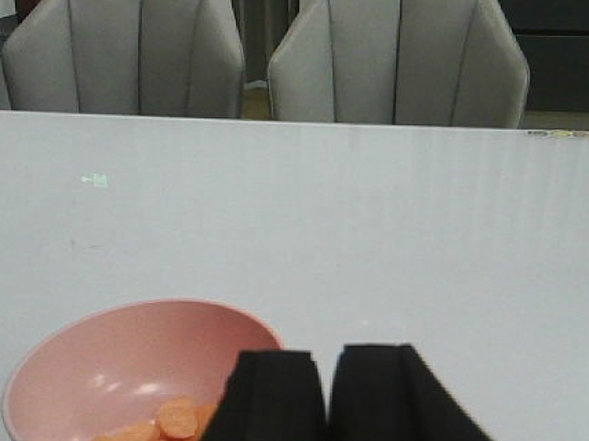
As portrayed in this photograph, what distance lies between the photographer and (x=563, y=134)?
0.87 m

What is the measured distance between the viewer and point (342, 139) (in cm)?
85.2

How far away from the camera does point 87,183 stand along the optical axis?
717 mm

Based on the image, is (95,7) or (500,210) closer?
(500,210)

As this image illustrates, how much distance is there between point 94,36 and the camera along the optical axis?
1.40m

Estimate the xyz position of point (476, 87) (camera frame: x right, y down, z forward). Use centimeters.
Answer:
(33.4, -24.4, 123.8)

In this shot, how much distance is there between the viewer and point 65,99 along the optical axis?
4.591ft

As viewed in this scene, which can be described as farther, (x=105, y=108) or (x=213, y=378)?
(x=105, y=108)

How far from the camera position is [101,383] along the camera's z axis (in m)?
0.39

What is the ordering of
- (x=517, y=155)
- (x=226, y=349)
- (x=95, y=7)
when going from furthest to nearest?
(x=95, y=7)
(x=517, y=155)
(x=226, y=349)

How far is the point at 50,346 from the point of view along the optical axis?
367 millimetres

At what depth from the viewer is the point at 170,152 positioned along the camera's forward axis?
808mm

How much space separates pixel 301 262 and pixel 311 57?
31.44 inches

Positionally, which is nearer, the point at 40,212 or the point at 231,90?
the point at 40,212

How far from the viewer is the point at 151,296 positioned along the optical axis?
20.14 inches

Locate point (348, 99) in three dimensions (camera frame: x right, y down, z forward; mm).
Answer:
(105, -236, 1325)

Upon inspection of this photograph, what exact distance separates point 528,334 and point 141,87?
114.2 cm

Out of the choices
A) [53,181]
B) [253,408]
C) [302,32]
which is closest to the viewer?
[253,408]

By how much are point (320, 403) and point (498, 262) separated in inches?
19.09

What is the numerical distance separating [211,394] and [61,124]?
24.45 inches

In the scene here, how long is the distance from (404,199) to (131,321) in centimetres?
35.3

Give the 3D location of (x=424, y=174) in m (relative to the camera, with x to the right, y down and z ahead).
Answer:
(0.142, -0.051, 0.742)

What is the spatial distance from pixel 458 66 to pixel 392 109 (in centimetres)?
15.1
